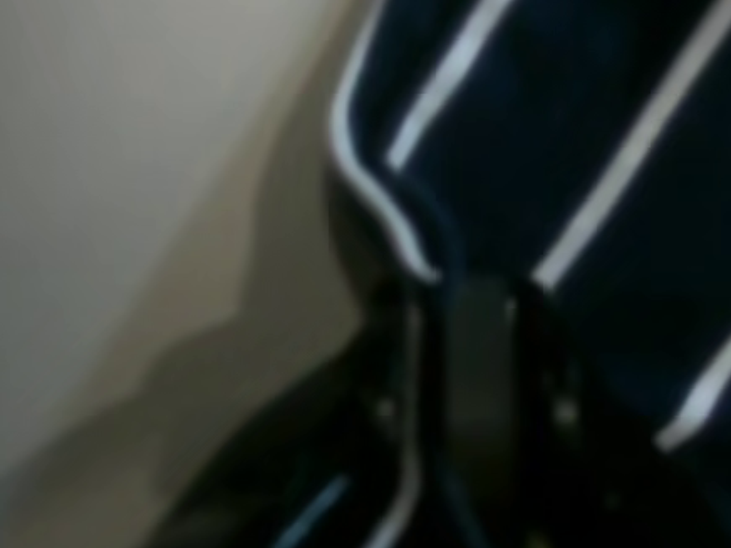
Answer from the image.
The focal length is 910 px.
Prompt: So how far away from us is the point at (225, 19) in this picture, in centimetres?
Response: about 11.9cm

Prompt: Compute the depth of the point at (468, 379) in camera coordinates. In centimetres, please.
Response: about 9.7cm

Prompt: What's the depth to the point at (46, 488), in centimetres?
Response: about 11.2cm

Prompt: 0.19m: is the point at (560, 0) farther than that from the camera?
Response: no

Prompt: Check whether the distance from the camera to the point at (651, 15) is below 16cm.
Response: yes

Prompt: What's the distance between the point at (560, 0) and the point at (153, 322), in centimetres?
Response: about 6.6cm

